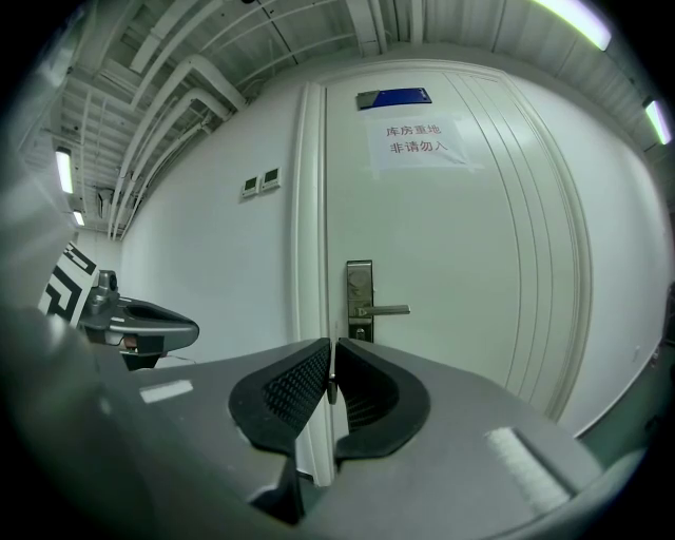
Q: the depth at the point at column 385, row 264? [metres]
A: Approximately 0.397 metres.
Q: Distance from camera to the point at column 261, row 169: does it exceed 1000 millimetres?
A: no
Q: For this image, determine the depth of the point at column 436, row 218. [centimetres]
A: The depth is 36.1 centimetres.
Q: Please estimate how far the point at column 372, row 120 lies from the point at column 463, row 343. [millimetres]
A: 730 millimetres or so.
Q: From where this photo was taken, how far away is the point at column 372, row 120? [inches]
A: The depth is 16.6 inches.
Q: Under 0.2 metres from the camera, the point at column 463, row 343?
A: no
